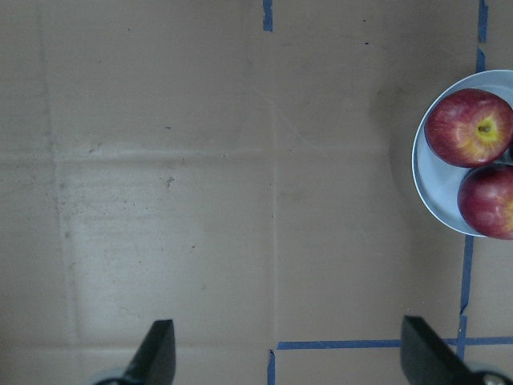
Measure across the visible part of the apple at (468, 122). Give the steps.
Real size: about 7.7 cm
Edges: (468, 88), (468, 167)
Size in the image = 167 - 88 = 79 px
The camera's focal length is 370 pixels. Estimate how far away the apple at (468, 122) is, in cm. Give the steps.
Depth = focal length * real size / size in the image = 370 * 7.7 / 79 = 36.1 cm
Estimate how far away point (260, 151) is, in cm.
42.5
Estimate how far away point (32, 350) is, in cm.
46.0
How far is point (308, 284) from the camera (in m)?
0.45
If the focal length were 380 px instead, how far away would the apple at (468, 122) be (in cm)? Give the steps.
Depth = focal length * real size / size in the image = 380 * 7.7 / 79 = 37.0 cm
